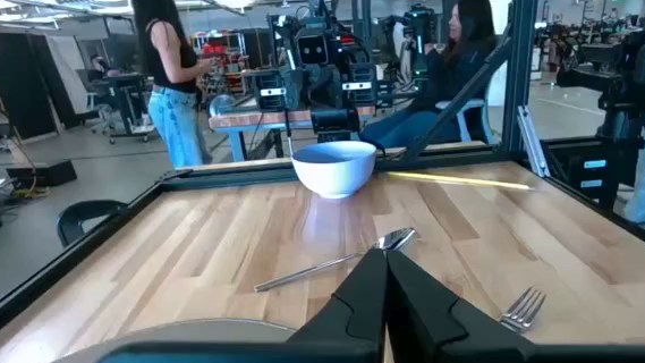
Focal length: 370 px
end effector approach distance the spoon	0.330 metres
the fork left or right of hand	right
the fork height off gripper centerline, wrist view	0.154 metres down
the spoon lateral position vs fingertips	0.040 metres to the right
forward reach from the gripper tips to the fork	0.185 metres
